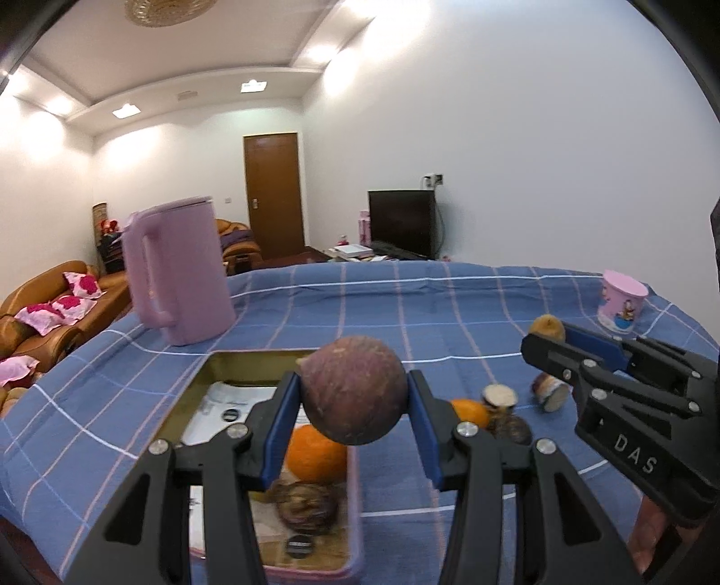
If your backpack had only a little room left, which would be easier to squeeze in: the tall pink kettle or the round purple-brown fruit at (x=353, y=378)? The round purple-brown fruit.
If the true camera distance of the round purple-brown fruit at (x=353, y=378) were mistakenly recorded as the distance of the tall pink kettle, would the recorded value for the tall pink kettle be too low or too high? Too low.
A guess about which side of the round purple-brown fruit at (x=353, y=378) the tall pink kettle is on turned out correct. Which side was guessed, right or left? Left.
Subtracting the camera distance of the tall pink kettle from that of the round purple-brown fruit at (x=353, y=378), is the result positive or negative? Negative.
In a selfie-style mirrored version of this photo, is the tall pink kettle on the right side? Yes.
